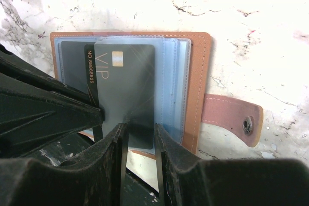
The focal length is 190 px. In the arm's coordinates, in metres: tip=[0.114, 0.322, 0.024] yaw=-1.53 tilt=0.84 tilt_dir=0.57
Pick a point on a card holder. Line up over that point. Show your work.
Card holder: pixel (198, 77)
Where the gripper would land: (141, 127)
Gap right in the picture ≈ 0.043 m
Gap up in the picture ≈ 0.040 m
Picture right, in the arm's axes = (cos(yaw), sin(yaw)) = (cos(-1.53), sin(-1.53)) = (0.041, -0.999)
Picture up, in the arm's axes = (-sin(yaw), cos(yaw)) = (0.999, 0.041)
Move = gap right × picture right + gap up × picture up = 0.043 × (0.041, -0.999) + 0.040 × (0.999, 0.041) = (0.042, -0.041) m
Target = tip + move = (0.114, 0.322) + (0.042, -0.041) = (0.156, 0.281) m
Distance to move = √(0.042² + (-0.041)²) = 0.059 m
Lined up already (within 0.02 m)? 0.059 ≥ 0.02, so no
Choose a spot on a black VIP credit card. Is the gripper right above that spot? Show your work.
Black VIP credit card: pixel (130, 85)
Where the gripper would land: (141, 127)
Gap right in the picture ≈ -0.005 m
Gap up in the picture ≈ 0.033 m
Picture right, in the arm's axes = (cos(yaw), sin(yaw)) = (cos(-1.53), sin(-1.53)) = (0.041, -0.999)
Picture up, in the arm's axes = (-sin(yaw), cos(yaw)) = (0.999, 0.041)
Move = gap right × picture right + gap up × picture up = -0.005 × (0.041, -0.999) + 0.033 × (0.999, 0.041) = (0.033, 0.006) m
Target = tip + move = (0.114, 0.322) + (0.033, 0.006) = (0.147, 0.328) m
Distance to move = √(0.033² + 0.006²) = 0.034 m
Lined up (within 0.02 m)? 0.034 ≥ 0.02, so no
